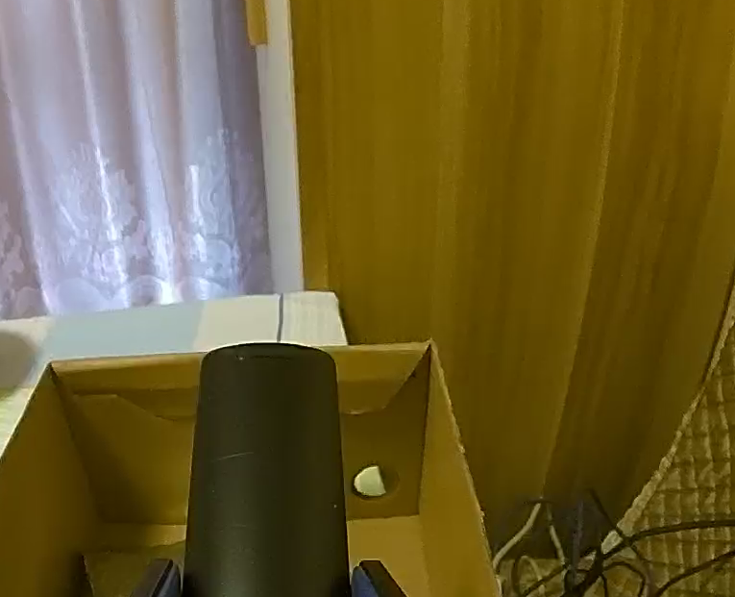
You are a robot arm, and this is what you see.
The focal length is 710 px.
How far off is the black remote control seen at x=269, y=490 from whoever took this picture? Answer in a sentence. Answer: Looking through the camera, the black remote control seen at x=269, y=490 is about 12.8 cm away.
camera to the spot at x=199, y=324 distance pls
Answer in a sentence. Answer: Seen from the camera, the spot at x=199, y=324 lies at a depth of 62.7 cm.
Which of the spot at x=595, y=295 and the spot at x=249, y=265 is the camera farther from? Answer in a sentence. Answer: Of the spot at x=595, y=295 and the spot at x=249, y=265, the more distant from the viewpoint is the spot at x=249, y=265.
